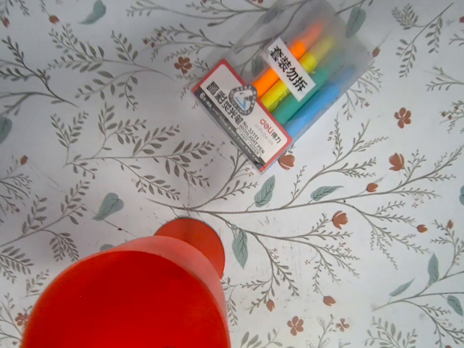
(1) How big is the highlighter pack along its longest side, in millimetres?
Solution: 143 mm
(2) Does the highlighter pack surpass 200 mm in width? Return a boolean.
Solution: False
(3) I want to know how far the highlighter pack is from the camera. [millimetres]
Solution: 255 mm
